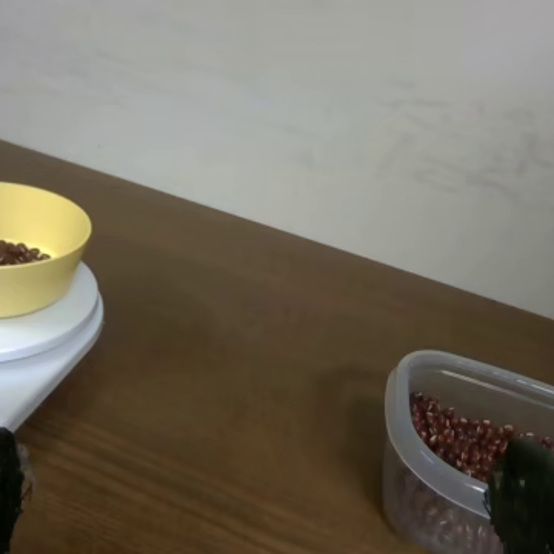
Input: Horizontal and vertical move so the jaws point at the container at (433, 497)? Answer in inches.
Output: right by 3.4 and down by 5.5
Input: How much farther forward along the gripper's axis is the bowl at (10, 213) than the fingertips? Answer in inches.
Output: 11.2
Input: how far forward along the gripper's pointing direction is the container at (433, 497) relative to the finger tips
Answer in inches.
Output: 4.5
Input: How far should the hand move laterally to line up with the bowl at (10, 213)? Answer in inches.
Output: left by 7.5
